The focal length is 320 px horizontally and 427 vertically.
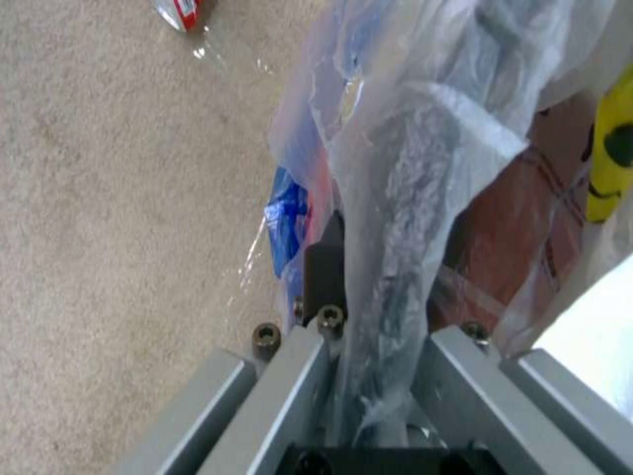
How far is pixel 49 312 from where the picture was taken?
32.8cm

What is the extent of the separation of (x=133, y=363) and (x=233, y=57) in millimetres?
281

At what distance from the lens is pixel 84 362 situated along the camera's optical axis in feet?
1.117

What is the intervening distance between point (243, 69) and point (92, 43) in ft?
0.492

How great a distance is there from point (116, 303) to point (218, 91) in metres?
0.207

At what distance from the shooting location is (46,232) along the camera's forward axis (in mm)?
322

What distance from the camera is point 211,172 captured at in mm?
366

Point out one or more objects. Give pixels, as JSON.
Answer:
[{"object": "red wall", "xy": [507, 217]}, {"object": "red wrapper", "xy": [179, 8]}]

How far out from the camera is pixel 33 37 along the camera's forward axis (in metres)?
0.307

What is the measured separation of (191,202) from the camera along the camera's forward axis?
361mm

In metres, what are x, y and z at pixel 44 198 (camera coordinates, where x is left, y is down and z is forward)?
(0.273, -0.028, 0.320)

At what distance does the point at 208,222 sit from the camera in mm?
370

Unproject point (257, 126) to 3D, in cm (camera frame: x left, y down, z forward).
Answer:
(6.9, -9.7, 37.8)

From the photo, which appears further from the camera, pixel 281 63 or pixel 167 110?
pixel 281 63

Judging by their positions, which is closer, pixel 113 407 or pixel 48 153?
pixel 48 153

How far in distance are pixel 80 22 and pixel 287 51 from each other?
21.3 cm

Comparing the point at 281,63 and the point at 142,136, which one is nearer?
the point at 142,136

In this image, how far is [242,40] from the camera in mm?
366
